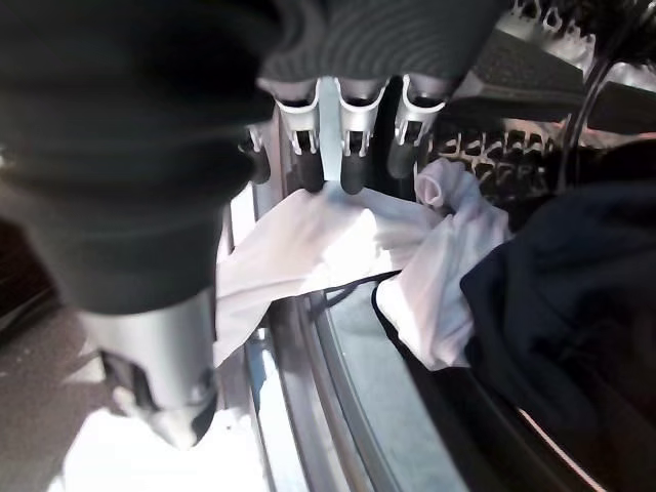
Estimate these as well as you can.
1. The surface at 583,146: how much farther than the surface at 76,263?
35.0 cm.
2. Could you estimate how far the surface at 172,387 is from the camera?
9.4 cm.
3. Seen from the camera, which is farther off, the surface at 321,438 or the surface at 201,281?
The surface at 321,438.
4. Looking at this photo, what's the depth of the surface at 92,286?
6.5 cm.
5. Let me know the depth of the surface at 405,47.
6.4 cm.
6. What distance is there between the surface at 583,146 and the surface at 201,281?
52.2 cm.
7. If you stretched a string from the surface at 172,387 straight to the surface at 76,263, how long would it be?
4.9 cm.
